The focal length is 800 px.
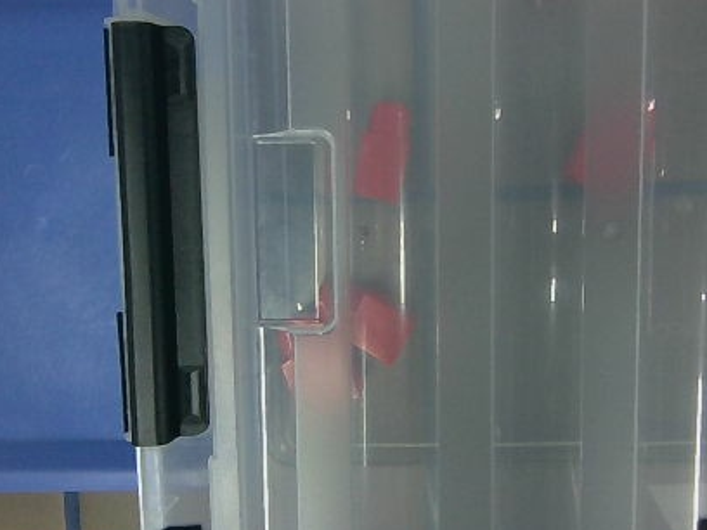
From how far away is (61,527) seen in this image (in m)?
0.54

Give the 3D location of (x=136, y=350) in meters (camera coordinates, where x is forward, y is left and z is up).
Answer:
(0.338, 0.090, -0.035)

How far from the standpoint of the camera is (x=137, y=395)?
339 mm

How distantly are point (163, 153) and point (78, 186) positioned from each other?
0.655 ft

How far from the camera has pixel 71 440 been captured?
529 millimetres

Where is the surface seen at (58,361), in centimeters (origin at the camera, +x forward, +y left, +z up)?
(52.3, 18.9, -6.1)

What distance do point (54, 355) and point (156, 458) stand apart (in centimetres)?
21.0

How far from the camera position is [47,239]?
0.51 metres

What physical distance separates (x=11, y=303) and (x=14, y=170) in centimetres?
8.5

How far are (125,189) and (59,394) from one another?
246 mm

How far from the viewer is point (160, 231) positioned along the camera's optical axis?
334mm

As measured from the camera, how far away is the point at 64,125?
503 millimetres

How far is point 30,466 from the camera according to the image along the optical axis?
0.52 m

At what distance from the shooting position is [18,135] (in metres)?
0.51

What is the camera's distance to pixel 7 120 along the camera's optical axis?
0.51m

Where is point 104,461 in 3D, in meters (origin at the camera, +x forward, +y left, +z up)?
(0.515, 0.157, -0.124)

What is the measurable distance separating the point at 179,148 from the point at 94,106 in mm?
194
